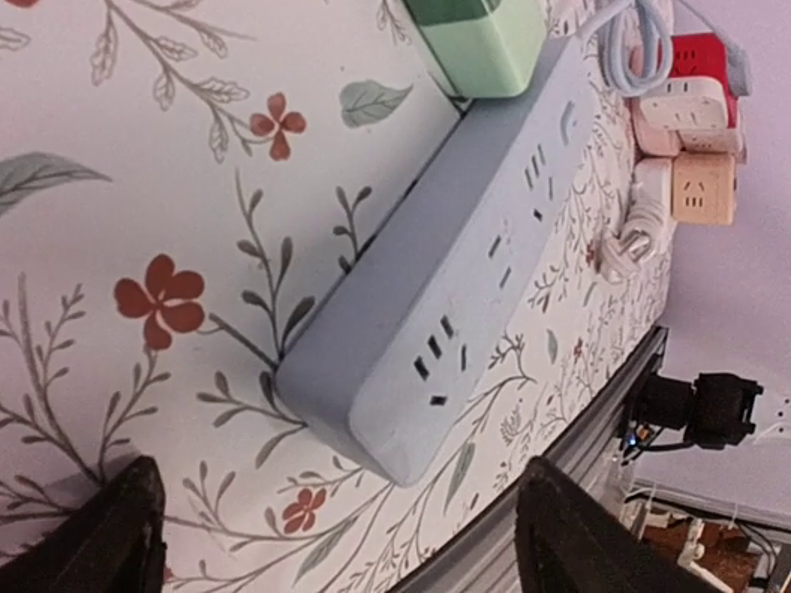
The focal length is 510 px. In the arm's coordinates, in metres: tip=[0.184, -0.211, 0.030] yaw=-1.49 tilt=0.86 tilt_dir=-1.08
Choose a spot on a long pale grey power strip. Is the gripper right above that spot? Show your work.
Long pale grey power strip: at (385, 367)
Spot straight below the gripper: (248, 436)
Error right in the picture: about 0.017 m
Error up in the picture: about 0.022 m
Picture right, in the arm's axes = (cos(yaw), sin(yaw)) = (cos(-1.49), sin(-1.49)) = (0.081, -0.997)
Picture up, in the arm's axes = (-sin(yaw), cos(yaw)) = (0.997, 0.081)
Move = error right * picture right + error up * picture up = 0.017 * (0.081, -0.997) + 0.022 * (0.997, 0.081) = (0.023, -0.015) m
Target = tip + move = (0.184, -0.211) + (0.023, -0.015) = (0.207, -0.226) m
Distance to move = sqrt(0.023^2 + (-0.015)^2) = 0.027 m
Lined up (within 0.02 m)? 0.027 >= 0.02, so no
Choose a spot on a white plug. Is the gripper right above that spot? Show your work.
White plug: at (685, 102)
Spot straight below the gripper: (248, 436)
Error right in the picture: about 0.324 m
Error up in the picture: about 0.114 m
Picture right, in the arm's axes = (cos(yaw), sin(yaw)) = (cos(-1.49), sin(-1.49)) = (0.081, -0.997)
Picture up, in the arm's axes = (-sin(yaw), cos(yaw)) = (0.997, 0.081)
Move = error right * picture right + error up * picture up = 0.324 * (0.081, -0.997) + 0.114 * (0.997, 0.081) = (0.140, -0.314) m
Target = tip + move = (0.184, -0.211) + (0.140, -0.314) = (0.324, -0.525) m
Distance to move = sqrt(0.140^2 + (-0.314)^2) = 0.344 m
Lined up (within 0.02 m)? 0.344 >= 0.02, so no
